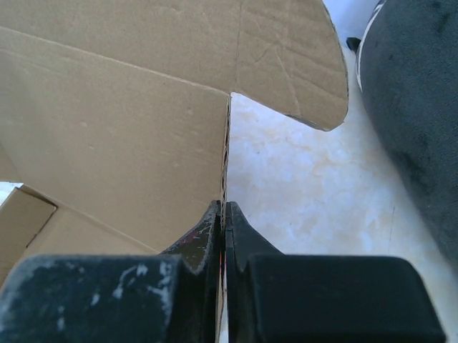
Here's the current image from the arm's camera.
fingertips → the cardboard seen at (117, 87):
9.1 cm.
